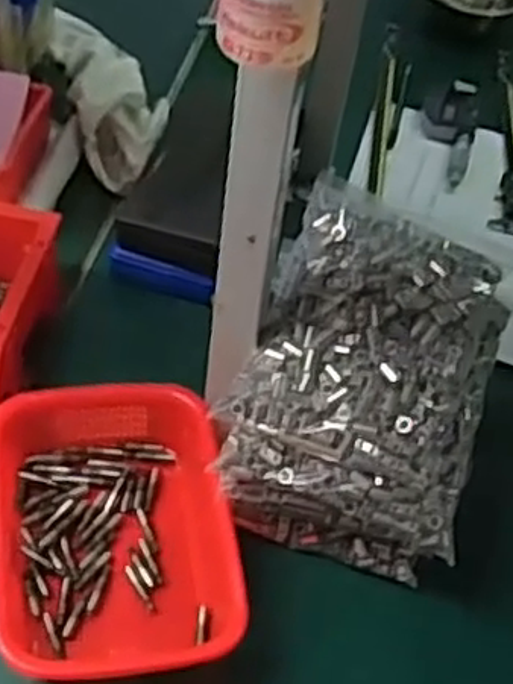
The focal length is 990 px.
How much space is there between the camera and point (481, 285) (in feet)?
2.337

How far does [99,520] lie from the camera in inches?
26.81

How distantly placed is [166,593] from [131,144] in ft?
1.443

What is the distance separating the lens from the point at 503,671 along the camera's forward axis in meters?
0.697

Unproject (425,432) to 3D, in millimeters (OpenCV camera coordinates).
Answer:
(106, 57, 618)

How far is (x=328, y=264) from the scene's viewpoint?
0.689m

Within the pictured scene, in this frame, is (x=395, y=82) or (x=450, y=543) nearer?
(x=450, y=543)

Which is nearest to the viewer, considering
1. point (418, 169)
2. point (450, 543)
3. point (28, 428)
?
point (450, 543)

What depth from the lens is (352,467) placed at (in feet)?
2.029

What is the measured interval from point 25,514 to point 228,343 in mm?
187

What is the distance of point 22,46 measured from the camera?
3.135ft

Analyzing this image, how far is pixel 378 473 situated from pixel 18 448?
0.840 feet

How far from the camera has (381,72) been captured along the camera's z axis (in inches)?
42.31

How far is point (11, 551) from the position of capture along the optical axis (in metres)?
0.627

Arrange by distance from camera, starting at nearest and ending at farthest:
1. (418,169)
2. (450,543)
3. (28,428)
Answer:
1. (450,543)
2. (28,428)
3. (418,169)

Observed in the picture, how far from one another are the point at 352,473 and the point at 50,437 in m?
0.224

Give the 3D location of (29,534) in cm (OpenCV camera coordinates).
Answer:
(-15.6, 13.2, 66.3)

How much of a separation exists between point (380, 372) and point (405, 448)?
0.179 feet

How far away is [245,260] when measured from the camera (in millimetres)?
602

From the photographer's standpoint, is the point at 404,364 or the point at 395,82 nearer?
the point at 404,364

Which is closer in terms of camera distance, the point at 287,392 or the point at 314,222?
the point at 287,392

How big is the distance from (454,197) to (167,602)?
503mm

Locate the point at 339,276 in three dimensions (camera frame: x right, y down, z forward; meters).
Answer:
(0.055, -0.042, 0.681)
